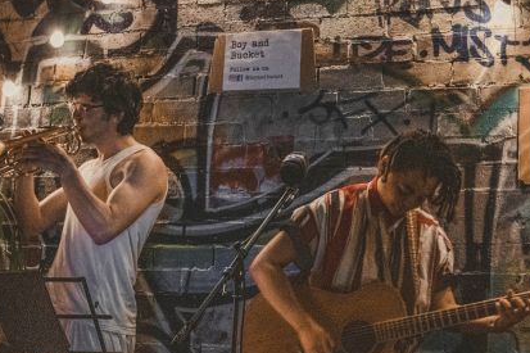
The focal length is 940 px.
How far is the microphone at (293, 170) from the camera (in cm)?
321.1
